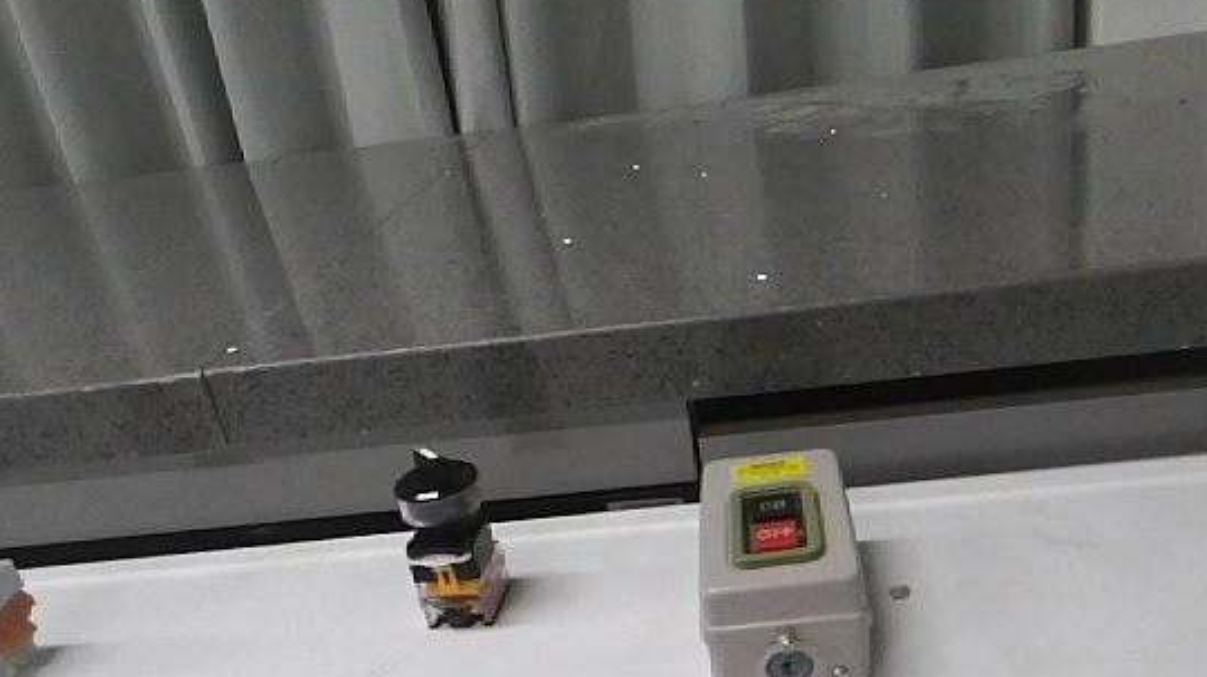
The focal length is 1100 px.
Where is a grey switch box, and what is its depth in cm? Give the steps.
Pixel: (787, 615)
Opposite edges: (700, 581), (860, 566)
Apparent size = √((860 - 700)² + (581 - 566)²) = 161 px
Actual size ≈ 5.5 cm
Depth = focal length · actual size / apparent size = 1100 · 5.5 / 161 = 37.6 cm
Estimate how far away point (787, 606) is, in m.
0.374
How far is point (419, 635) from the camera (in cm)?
46.6
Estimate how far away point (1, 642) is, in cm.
46.4
